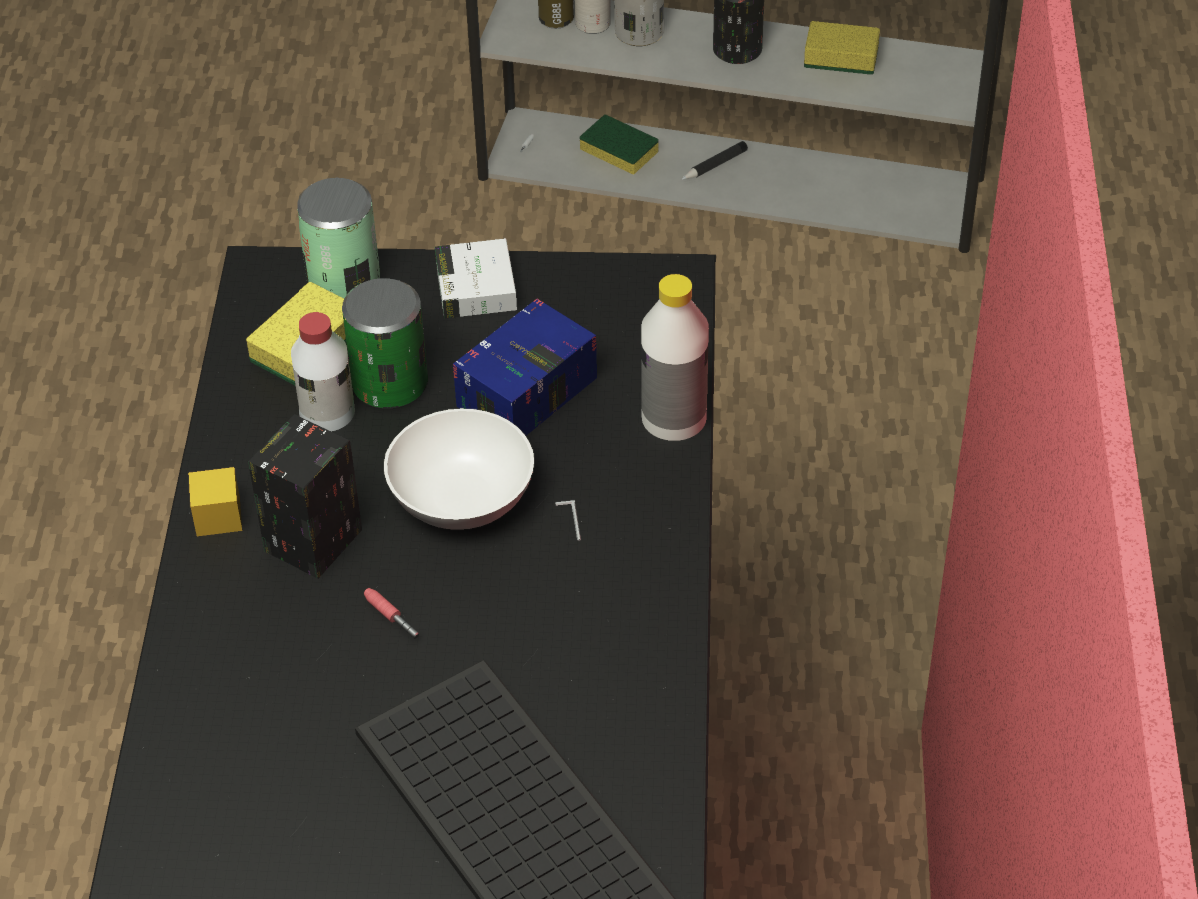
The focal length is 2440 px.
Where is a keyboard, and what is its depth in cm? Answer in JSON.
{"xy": [503, 796], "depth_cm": 202.9}
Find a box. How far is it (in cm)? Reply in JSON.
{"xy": [305, 495], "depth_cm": 212.4}
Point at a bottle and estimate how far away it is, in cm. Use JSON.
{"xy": [674, 363], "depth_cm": 224.0}
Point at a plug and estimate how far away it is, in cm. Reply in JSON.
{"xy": [388, 610], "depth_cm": 216.8}
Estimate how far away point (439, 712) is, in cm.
208.6
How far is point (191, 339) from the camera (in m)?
3.60
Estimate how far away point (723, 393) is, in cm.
350.8
